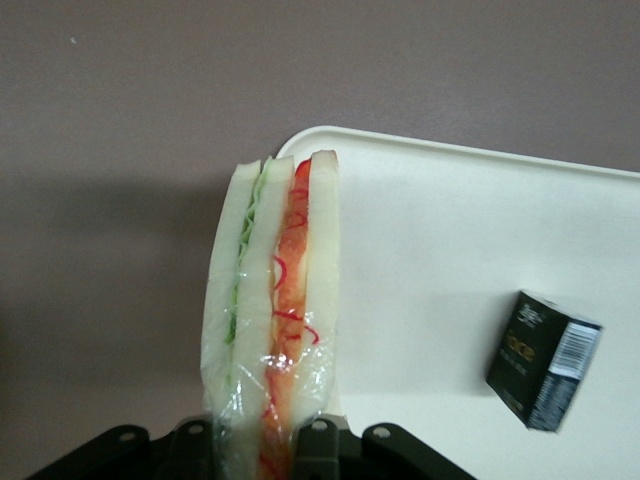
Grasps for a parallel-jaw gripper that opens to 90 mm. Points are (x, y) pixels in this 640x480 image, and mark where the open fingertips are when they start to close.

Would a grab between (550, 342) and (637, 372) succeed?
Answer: No

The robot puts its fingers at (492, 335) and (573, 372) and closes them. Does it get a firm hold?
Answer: Yes

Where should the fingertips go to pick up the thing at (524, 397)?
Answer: [[499, 410], [559, 292]]

